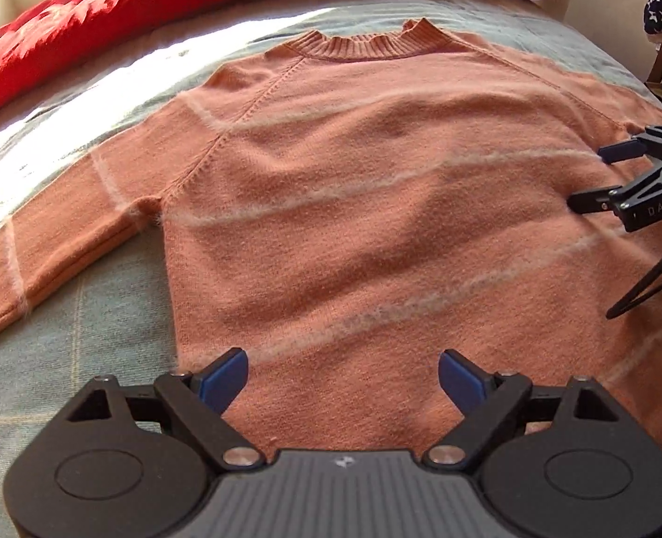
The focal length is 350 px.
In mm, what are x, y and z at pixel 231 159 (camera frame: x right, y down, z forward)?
(-71, -78, 235)

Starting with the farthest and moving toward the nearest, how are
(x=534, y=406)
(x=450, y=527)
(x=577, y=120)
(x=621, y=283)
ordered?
(x=577, y=120)
(x=621, y=283)
(x=534, y=406)
(x=450, y=527)

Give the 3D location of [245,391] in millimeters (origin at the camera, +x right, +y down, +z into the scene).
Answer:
(-43, 60, 161)

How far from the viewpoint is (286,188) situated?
22.0 cm

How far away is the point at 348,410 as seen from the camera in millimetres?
157

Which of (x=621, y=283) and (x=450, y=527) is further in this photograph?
(x=621, y=283)

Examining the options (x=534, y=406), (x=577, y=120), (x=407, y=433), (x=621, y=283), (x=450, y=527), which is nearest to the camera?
(x=450, y=527)

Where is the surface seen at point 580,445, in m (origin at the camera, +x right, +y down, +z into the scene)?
(0.051, 0.037, 0.051)

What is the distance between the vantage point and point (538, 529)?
0.113 ft

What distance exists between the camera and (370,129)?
0.802 ft

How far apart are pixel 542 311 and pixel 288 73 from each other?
0.302 m

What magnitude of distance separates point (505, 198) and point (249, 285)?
0.588 ft

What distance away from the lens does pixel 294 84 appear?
0.950 ft

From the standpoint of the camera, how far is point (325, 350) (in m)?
0.172

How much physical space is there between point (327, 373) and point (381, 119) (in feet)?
0.623

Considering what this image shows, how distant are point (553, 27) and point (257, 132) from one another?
678 mm

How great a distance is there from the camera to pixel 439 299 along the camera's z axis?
0.608ft

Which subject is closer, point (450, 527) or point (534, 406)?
point (450, 527)

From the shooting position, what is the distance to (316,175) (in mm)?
225

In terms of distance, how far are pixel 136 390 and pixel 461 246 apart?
0.186 meters

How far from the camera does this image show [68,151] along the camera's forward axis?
0.285m

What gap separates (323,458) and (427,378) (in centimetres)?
11.7

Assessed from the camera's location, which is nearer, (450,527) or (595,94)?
(450,527)
